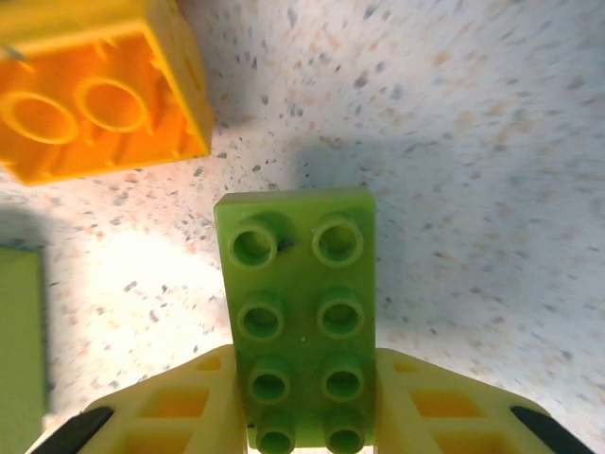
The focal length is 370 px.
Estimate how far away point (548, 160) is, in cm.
10.0
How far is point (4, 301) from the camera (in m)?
0.097
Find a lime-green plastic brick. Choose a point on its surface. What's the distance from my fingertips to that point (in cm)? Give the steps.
Where the fingertips would meet: pixel (309, 368), depth ~ 9.3 cm
Lime-green plastic brick: pixel (297, 248), depth ~ 7.3 cm
Ahead = object depth - fingertip depth = 7.3 - 9.3 = -2.0 cm
Right of the fingertips ~ -0.3 cm
Down from the fingertips ~ -3.1 cm
Total distance = sqrt(ahead**2 + right**2 + down**2) = sqrt((-2.0)**2 + (-0.3)**2 + (-3.1)**2) = 3.7 cm
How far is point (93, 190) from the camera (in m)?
0.106
